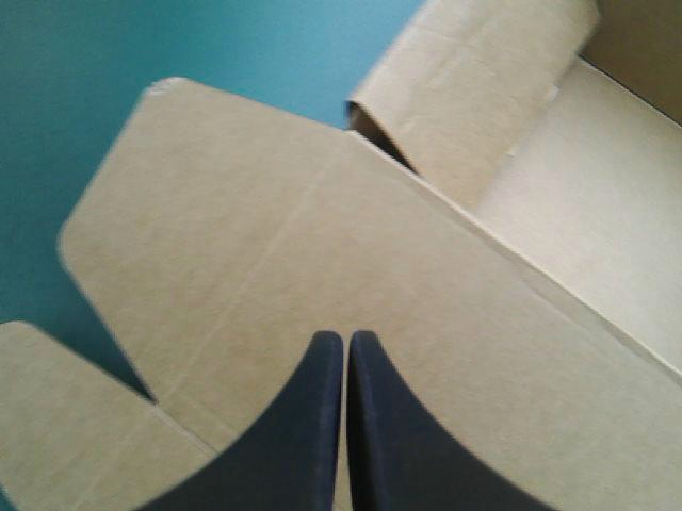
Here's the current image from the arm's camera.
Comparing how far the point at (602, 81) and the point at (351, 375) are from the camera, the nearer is the point at (351, 375).
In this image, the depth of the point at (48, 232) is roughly 13.0 inches.
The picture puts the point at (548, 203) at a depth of 14.0 inches.
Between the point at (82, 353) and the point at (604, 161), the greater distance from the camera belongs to the point at (604, 161).
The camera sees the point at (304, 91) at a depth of 14.3 inches.
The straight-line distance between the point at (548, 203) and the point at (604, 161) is 2.1 inches.
